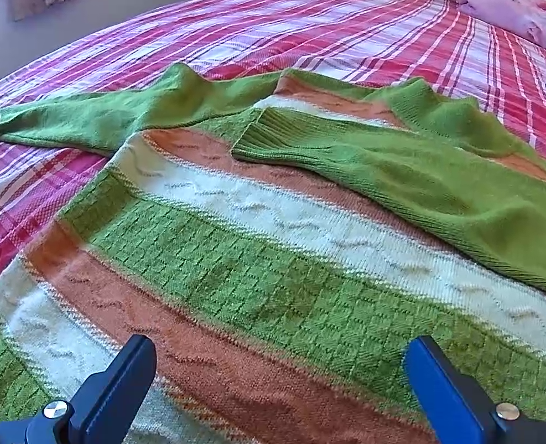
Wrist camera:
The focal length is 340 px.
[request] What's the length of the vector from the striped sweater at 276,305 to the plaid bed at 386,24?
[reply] ~68.8 cm
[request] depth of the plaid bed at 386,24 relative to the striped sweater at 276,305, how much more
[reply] ~46.2 cm
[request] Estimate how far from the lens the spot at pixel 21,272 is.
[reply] ~16.5 cm
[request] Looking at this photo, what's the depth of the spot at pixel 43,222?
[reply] ~20.0 cm
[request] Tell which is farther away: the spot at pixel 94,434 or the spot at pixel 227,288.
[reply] the spot at pixel 227,288
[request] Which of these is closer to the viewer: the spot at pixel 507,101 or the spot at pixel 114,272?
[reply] the spot at pixel 114,272
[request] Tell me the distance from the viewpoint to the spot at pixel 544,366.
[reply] ~10.5 cm
